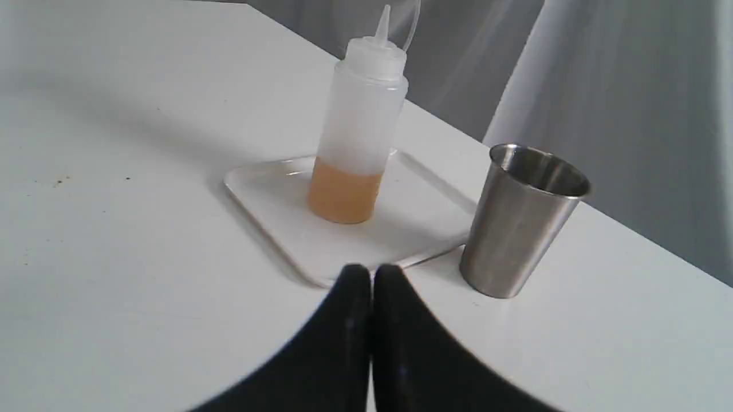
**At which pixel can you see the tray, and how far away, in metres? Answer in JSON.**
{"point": [423, 218], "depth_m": 0.578}

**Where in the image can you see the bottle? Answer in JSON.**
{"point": [358, 125]}

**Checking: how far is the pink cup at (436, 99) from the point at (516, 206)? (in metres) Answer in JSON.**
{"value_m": null}

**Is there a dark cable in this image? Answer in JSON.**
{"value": false}

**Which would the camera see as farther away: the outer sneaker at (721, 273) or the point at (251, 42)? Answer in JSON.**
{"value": null}

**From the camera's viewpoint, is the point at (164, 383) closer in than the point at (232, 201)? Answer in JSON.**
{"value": true}

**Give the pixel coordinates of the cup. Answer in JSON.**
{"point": [520, 220]}

